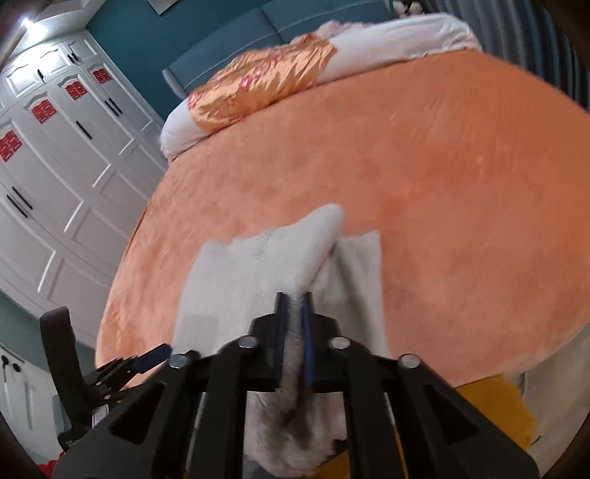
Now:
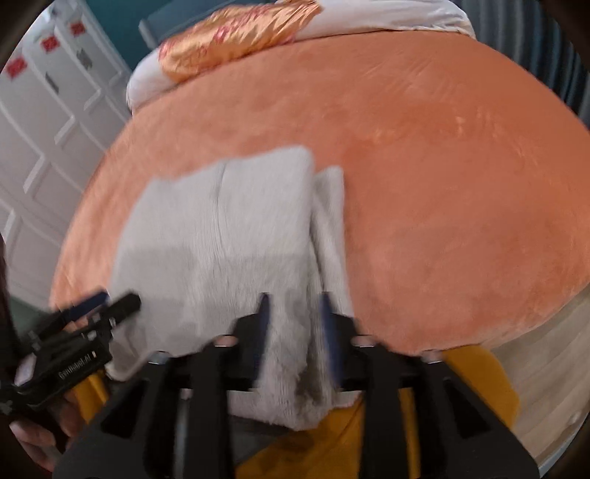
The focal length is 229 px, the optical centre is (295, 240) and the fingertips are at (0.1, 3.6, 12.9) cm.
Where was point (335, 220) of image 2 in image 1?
[374, 283]
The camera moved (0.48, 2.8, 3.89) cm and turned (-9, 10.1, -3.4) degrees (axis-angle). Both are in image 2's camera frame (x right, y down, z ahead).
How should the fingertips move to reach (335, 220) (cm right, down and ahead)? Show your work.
In image 1: (374, 283)
Lens distortion: too large to triangulate
Estimated depth ≈ 19.3 cm
Right of the camera = (x − centre x) × depth ÷ focal length = (335 − 295) × 19.3 ÷ 229 = 3.4 cm
Down from the camera = (y − centre y) × depth ÷ focal length = (220 − 240) × 19.3 ÷ 229 = -1.7 cm
From the fingertips = (right, down, depth) − fingertips = (3.4, -1.7, 19.3) − (0.1, 3.6, 12.9) = (3.3, -5.3, 6.4) cm
Between the fingers? no
